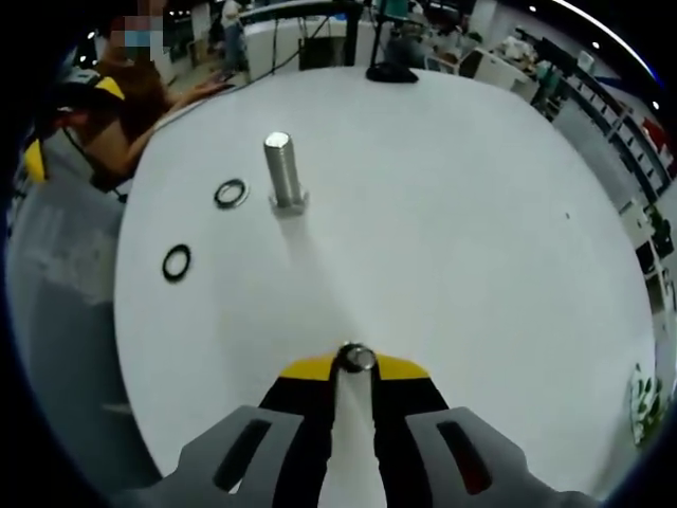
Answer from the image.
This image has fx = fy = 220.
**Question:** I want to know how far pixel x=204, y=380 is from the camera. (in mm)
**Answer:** The depth is 118 mm.

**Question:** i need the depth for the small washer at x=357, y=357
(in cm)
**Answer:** I'd say 12.5 cm.

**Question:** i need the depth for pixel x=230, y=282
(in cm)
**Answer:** Pixel x=230, y=282 sits about 15.1 cm away.

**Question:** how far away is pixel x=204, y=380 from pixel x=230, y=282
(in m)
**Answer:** Approximately 0.077 m.

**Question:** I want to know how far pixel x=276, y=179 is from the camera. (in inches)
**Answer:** About 5.9 in from the camera.

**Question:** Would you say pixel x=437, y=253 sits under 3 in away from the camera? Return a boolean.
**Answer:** False

